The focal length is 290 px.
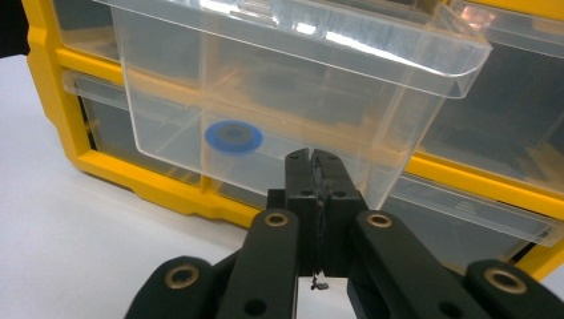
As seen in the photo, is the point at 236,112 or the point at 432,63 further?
the point at 236,112

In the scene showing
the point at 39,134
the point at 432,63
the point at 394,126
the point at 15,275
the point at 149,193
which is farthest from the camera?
the point at 39,134

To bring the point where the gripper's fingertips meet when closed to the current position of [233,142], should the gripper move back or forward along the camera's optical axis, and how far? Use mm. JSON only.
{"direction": "forward", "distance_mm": 34}

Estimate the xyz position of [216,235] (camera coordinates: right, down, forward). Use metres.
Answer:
(-0.056, 0.066, 0.247)

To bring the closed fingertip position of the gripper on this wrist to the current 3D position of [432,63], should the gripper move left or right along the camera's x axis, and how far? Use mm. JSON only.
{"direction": "right", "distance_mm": 31}

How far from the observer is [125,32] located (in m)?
0.114

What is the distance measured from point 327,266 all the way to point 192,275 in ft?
0.134

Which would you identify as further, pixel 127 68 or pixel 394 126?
pixel 127 68

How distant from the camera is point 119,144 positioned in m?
0.254

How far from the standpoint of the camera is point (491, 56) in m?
0.139

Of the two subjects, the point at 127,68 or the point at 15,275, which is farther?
the point at 15,275

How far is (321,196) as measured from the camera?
0.088 metres

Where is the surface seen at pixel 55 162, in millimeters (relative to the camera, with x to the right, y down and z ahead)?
(-223, 4, 282)

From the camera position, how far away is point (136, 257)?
0.720ft

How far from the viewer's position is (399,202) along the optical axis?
200 mm

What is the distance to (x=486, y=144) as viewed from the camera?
0.162 m

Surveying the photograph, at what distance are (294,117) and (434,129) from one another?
0.096 meters

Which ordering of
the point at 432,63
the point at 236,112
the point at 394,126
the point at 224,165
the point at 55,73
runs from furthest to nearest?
the point at 55,73, the point at 224,165, the point at 236,112, the point at 394,126, the point at 432,63

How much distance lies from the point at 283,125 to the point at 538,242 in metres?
0.175

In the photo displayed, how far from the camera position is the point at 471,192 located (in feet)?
0.575

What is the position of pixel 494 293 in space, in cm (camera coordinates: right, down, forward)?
(3.9, 2.5, 5.3)

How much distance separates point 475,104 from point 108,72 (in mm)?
236

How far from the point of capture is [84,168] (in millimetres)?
266

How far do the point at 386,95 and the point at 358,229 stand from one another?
0.046 m

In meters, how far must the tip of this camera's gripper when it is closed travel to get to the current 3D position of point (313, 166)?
0.007

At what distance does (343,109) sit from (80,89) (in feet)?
0.694

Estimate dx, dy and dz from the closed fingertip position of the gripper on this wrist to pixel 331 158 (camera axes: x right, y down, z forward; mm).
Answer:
(11, -7, 1)
